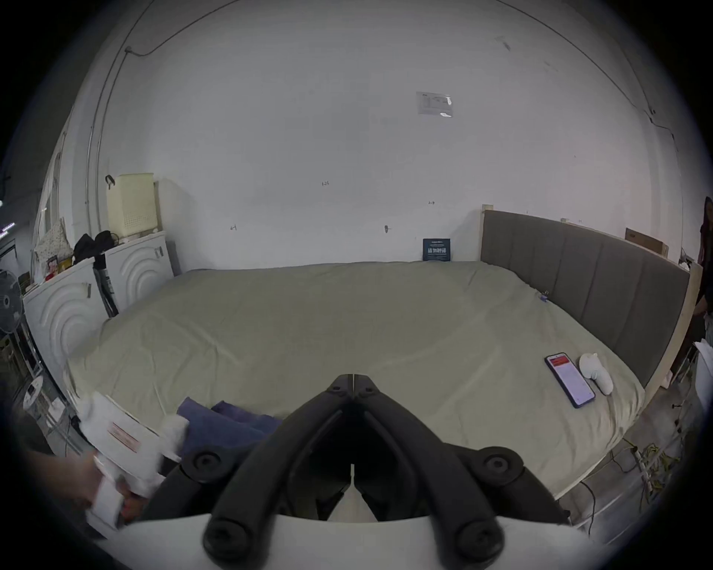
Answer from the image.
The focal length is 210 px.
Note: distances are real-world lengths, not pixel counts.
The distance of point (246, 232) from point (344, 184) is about 68.9 cm.
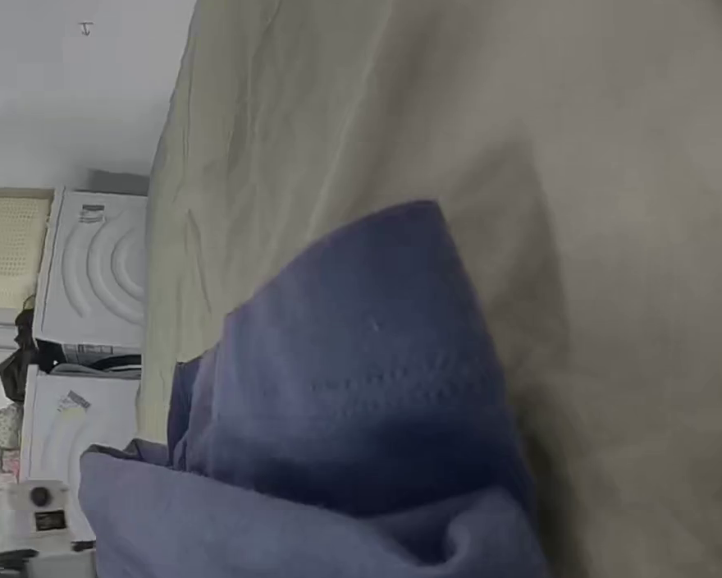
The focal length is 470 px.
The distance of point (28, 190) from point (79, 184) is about 21.3 cm.
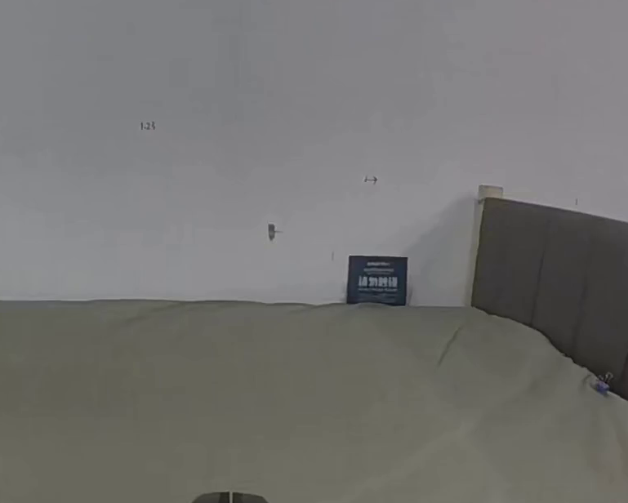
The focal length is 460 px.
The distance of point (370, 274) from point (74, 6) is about 112.9 cm.
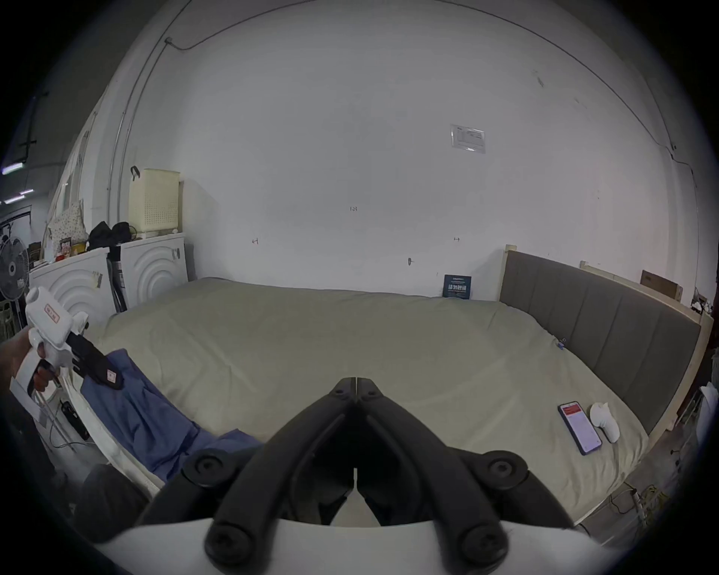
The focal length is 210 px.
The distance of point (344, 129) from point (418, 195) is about 58.8 cm.
